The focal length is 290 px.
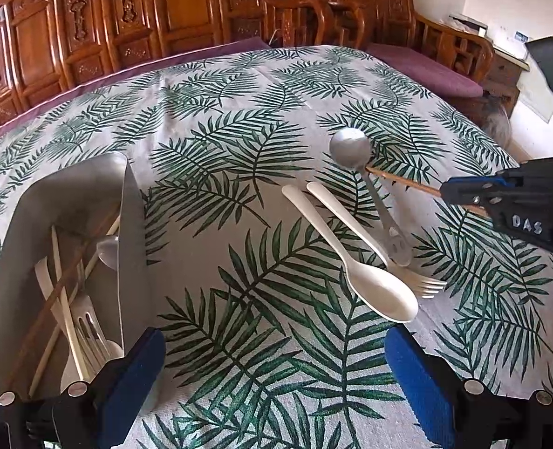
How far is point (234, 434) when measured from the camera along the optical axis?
0.13 m

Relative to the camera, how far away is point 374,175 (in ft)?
0.92

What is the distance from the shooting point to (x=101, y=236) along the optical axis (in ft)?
0.73

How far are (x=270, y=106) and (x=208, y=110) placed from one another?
0.284ft

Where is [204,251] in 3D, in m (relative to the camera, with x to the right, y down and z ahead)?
(-0.056, 0.020, 0.218)

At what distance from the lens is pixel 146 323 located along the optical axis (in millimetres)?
160

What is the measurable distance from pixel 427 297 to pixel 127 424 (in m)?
0.21

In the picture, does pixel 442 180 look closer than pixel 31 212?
No

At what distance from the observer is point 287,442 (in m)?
0.13

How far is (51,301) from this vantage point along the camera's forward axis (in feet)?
0.50

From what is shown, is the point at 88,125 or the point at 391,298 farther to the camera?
the point at 88,125

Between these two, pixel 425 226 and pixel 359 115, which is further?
pixel 359 115

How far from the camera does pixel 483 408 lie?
0.05 meters

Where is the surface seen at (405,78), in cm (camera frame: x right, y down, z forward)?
(27.4, -32.1, 51.7)

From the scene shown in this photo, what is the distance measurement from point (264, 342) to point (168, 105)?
0.37 metres

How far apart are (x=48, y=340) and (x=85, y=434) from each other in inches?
7.02

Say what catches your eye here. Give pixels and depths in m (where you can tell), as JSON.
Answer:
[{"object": "cream spoon", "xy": [383, 293], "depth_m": 0.187}, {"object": "chopstick", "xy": [404, 182]}, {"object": "metal tray", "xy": [132, 221], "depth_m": 0.194}, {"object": "metal spoon", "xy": [353, 149], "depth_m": 0.277}, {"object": "palm-leaf cloth", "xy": [267, 352], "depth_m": 0.167}, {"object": "cream fork", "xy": [374, 245], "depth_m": 0.214}]

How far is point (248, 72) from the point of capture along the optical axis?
480 millimetres
